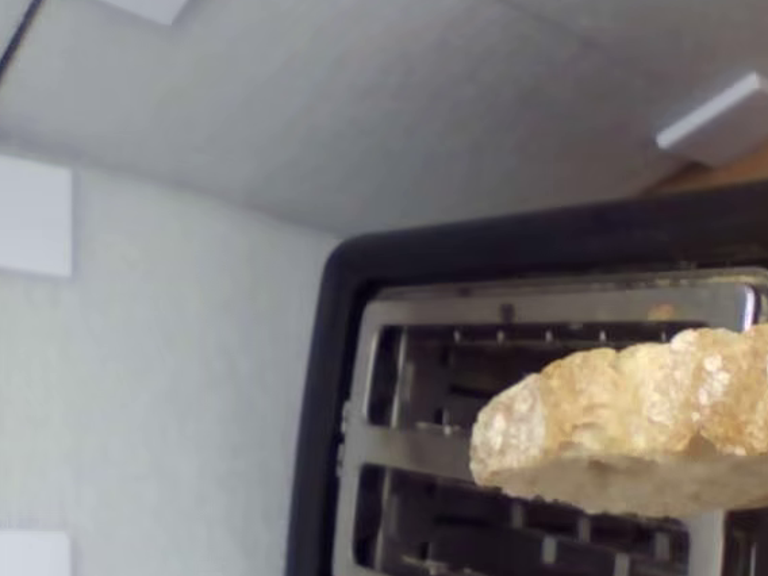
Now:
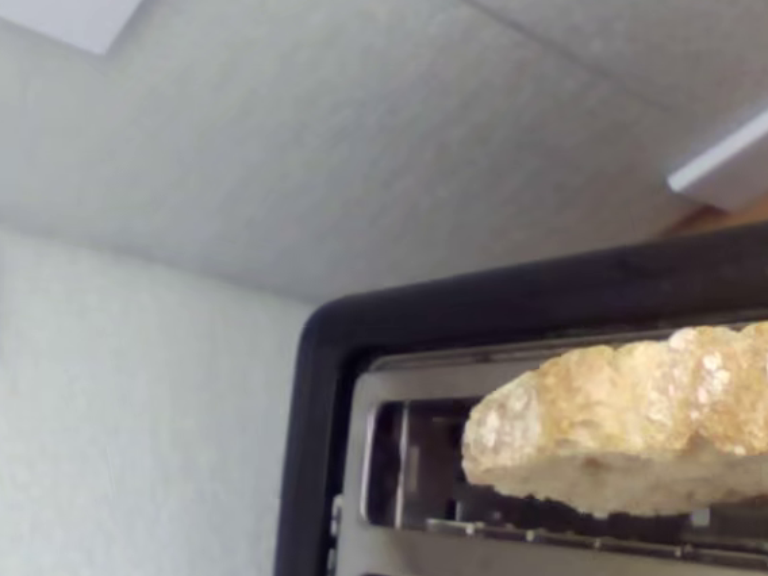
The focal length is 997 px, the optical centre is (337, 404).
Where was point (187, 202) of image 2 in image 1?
[236, 146]
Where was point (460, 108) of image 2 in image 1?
[470, 73]
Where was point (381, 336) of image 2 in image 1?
[389, 270]
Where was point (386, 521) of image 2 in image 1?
[383, 421]
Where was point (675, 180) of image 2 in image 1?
[661, 138]
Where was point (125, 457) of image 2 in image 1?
[179, 362]
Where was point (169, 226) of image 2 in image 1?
[221, 165]
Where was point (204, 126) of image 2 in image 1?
[251, 84]
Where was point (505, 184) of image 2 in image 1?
[512, 136]
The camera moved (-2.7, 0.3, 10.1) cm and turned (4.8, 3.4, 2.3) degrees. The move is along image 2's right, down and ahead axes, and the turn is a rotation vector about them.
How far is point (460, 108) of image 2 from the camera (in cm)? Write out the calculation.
In image 1: (470, 73)
Lens distortion: small
With the camera's turn undone = (470, 73) rotated by (-4.8, -3.4, -2.3) degrees = (396, 161)
Disparity in x = 396 − 460 = -64 px
Pixels from centre = 396 − 337 = 59 px
Depth = (focal length × move right − pixels from centre × move ahead) / disparity = (997 × (-2.7) − 59 × 10.1) / (-64) = (-2691.9 − 595.9) / (-64) = -3287.8 / (-64) = 51.4 cm
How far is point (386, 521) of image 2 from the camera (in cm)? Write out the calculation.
In image 1: (383, 421)
Lens distortion: small
With the camera's turn undone = (383, 421) rotated by (-4.8, -3.4, -2.3) degrees = (326, 504)
Disparity in x = 326 − 386 = -60 px
Pixels from centre = 326 − 337 = -11 px
Depth = (focal length × move right − pixels from centre × move ahead) / disparity = (997 × (-2.7) − (-11) × 10.1) / (-60) = (-2691.9 − (-111.1)) / (-60) = -2580.8 / (-60) = 43.0 cm
